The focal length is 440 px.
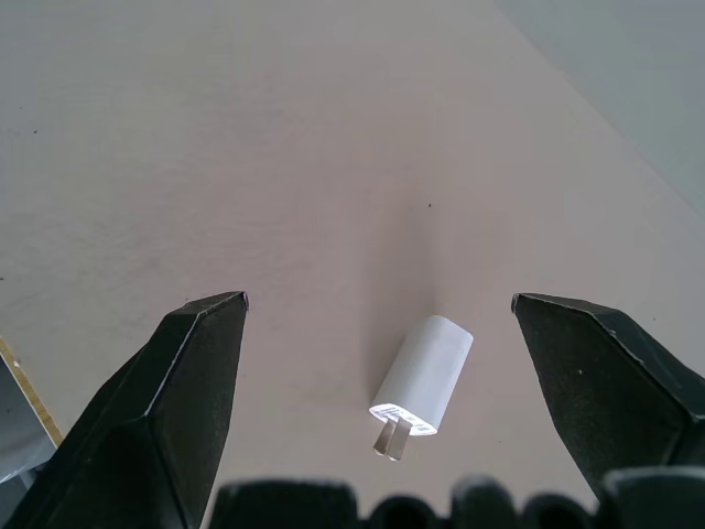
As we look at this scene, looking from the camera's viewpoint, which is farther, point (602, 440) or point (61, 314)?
point (61, 314)

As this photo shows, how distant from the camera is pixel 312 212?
24.9 cm

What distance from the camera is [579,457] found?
7.7 cm

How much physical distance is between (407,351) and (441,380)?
2.9cm

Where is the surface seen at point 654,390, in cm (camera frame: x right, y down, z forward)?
(4.4, 1.8, 6.1)

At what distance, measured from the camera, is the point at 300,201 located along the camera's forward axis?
24.9 cm

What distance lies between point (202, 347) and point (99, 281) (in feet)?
0.525

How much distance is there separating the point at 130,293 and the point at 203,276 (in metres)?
0.034

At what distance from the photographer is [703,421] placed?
0.056m

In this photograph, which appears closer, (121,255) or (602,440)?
(602,440)

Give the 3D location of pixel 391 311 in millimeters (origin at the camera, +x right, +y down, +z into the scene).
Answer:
(24, 25, 236)

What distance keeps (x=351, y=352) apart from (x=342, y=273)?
1.70 inches

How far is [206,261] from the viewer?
0.220 meters

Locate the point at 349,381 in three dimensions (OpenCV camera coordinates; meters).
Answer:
(0.001, 0.058, 0.215)

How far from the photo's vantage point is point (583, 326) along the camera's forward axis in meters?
0.075

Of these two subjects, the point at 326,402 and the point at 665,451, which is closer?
the point at 665,451

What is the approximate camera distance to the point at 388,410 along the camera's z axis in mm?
198

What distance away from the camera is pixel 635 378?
0.209 ft

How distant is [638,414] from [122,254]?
8.43 inches

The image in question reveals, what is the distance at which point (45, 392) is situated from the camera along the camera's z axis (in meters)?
0.184

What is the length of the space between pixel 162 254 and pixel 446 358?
0.482 ft
